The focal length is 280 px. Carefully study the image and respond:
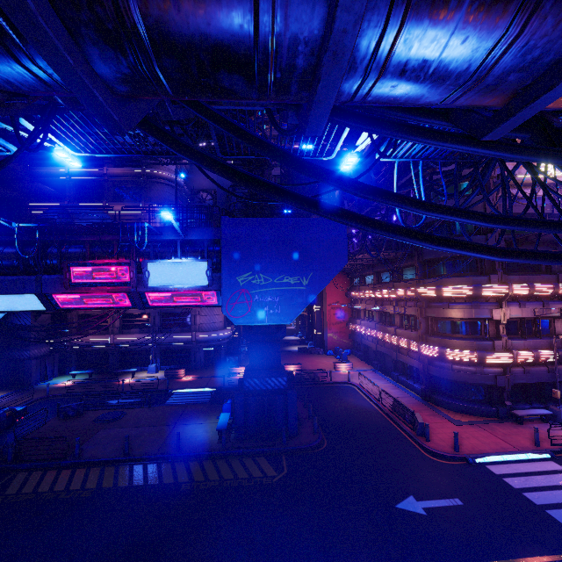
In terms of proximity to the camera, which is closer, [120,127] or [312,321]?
[120,127]

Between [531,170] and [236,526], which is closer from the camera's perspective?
[531,170]

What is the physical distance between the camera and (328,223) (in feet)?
54.2

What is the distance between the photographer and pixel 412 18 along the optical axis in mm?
1543

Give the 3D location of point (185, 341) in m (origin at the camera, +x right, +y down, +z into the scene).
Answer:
(-11.87, 7.49, 35.00)

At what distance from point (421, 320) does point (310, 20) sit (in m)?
25.5

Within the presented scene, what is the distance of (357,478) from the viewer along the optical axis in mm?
13992

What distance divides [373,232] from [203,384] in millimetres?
30215

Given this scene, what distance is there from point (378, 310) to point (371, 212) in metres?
17.6

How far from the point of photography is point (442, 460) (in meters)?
15.3

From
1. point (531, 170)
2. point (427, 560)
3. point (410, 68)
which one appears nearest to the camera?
point (410, 68)

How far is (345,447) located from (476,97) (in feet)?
61.5

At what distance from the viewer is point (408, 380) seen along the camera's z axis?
26.6 meters

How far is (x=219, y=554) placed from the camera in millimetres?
9984

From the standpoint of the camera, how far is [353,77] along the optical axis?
1865 millimetres

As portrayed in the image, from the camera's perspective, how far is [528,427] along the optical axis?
727 inches

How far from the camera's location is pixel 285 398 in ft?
59.6

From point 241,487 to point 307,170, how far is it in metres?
15.5

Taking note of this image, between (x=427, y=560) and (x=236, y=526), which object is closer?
(x=427, y=560)

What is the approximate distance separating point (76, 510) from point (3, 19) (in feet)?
56.8

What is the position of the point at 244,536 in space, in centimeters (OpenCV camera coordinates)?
(-139, 974, 1070)

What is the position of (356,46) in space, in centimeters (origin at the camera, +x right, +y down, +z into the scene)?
(45, -139, 167)

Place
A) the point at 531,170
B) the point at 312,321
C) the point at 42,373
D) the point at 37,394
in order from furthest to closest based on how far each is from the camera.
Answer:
the point at 312,321 > the point at 42,373 > the point at 37,394 > the point at 531,170
